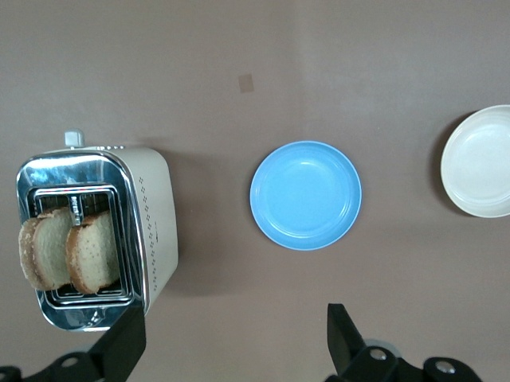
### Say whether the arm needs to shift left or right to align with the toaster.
Left, I think.

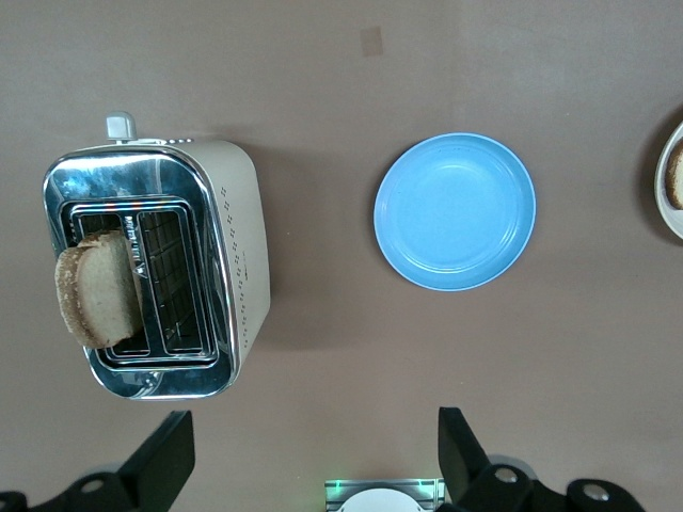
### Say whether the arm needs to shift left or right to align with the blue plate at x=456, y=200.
Right, I think.

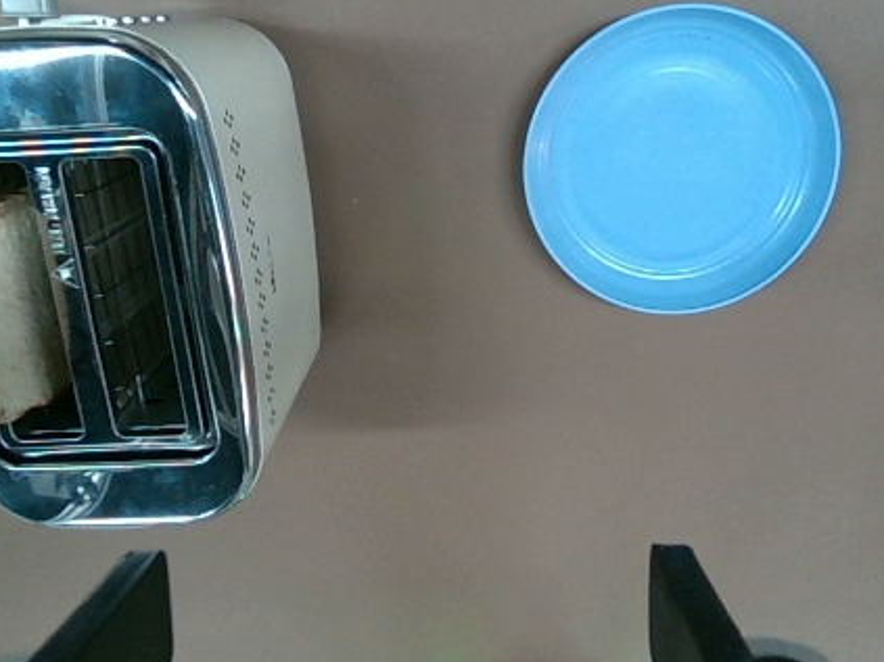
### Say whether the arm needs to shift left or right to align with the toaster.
Left, I think.

